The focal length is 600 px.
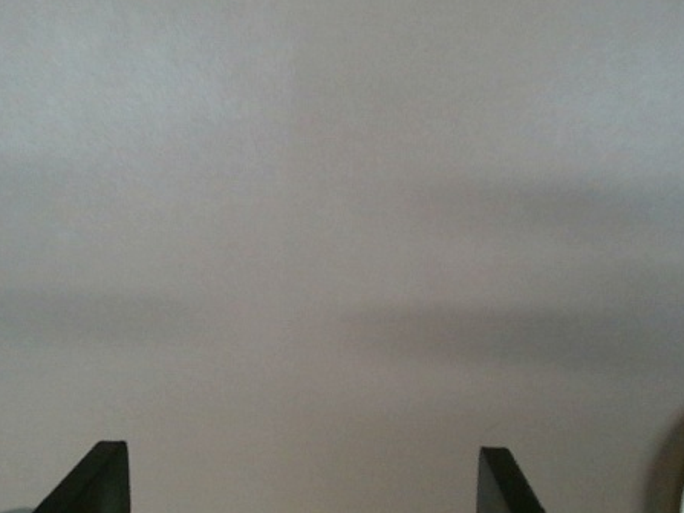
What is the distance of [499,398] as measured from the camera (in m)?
0.402

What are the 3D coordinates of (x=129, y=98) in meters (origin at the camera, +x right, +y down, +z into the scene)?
(-0.132, -0.098, 0.367)

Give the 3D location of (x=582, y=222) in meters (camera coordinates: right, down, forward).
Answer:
(0.154, -0.022, 0.379)

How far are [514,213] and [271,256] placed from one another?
15.8 cm

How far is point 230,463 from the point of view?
41.3cm

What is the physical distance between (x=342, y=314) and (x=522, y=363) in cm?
12.6

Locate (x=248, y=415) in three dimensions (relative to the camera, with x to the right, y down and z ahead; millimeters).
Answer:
(-64, 109, 406)

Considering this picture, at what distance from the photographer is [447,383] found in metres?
0.401

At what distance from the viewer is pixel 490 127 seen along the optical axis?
1.208 feet

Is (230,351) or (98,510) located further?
(230,351)

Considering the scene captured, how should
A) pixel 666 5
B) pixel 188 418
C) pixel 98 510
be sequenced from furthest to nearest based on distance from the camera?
pixel 188 418 → pixel 666 5 → pixel 98 510

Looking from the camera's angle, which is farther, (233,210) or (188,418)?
(188,418)

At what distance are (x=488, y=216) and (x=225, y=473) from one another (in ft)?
0.826

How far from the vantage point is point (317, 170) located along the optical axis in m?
0.374

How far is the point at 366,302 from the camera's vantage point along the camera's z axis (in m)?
0.390

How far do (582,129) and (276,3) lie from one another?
0.203 metres

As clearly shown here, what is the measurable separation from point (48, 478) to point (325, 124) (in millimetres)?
313

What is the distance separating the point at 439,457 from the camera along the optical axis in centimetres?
41.1

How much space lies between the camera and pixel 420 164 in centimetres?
37.3

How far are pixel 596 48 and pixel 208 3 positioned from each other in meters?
0.237

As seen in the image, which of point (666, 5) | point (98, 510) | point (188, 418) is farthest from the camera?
point (188, 418)

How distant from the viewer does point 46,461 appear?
0.414m

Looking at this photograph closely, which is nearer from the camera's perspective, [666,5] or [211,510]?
[666,5]
